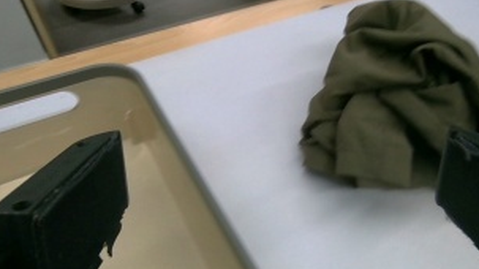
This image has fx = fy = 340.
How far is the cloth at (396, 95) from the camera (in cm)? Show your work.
Real size: about 15.9 cm
Endpoints: (303, 157), (472, 46)
Apparent size = sqrt((472 - 303)^2 + (157 - 46)^2) = 202 px
Depth = focal length * real size / apparent size = 340 * 15.9 / 202 = 26.8 cm
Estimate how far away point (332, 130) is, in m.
0.292
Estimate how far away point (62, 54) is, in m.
1.539
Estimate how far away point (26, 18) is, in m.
1.251
